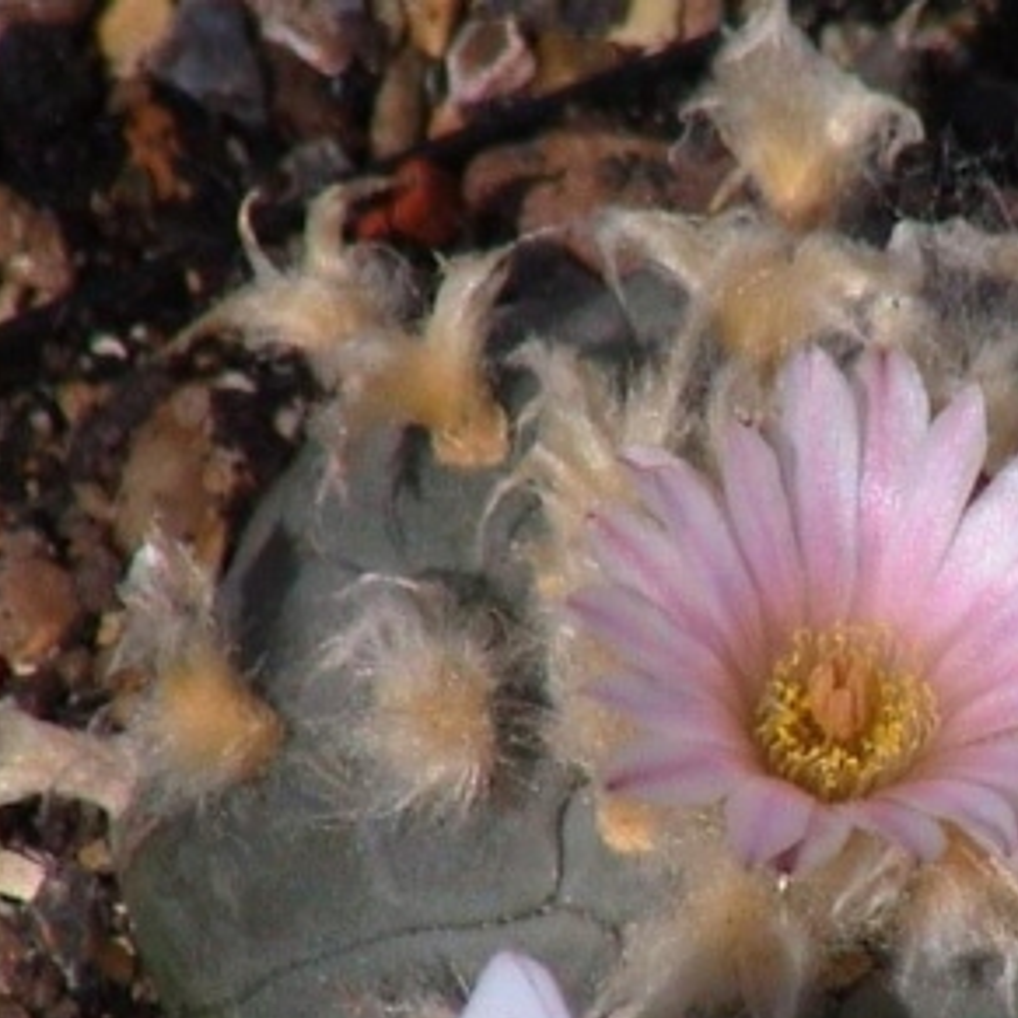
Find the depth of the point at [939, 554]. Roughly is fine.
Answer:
Around 22 centimeters.
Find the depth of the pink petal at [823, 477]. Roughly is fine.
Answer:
Around 22 centimeters.
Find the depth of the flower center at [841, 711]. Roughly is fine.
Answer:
Around 22 centimeters.
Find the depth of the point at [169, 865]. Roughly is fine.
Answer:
Around 24 centimeters.
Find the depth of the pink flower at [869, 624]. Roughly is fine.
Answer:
Around 23 centimeters.
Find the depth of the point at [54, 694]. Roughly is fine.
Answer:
Around 27 centimeters.
